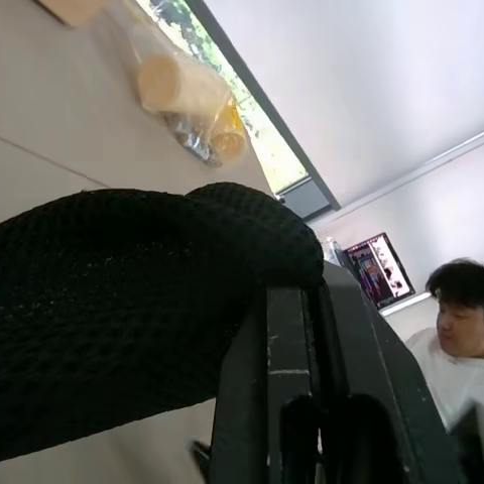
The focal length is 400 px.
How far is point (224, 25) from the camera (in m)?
0.769
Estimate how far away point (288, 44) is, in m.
0.848
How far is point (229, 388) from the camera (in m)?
0.061
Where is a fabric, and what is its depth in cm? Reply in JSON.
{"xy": [93, 310], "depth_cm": 9.9}
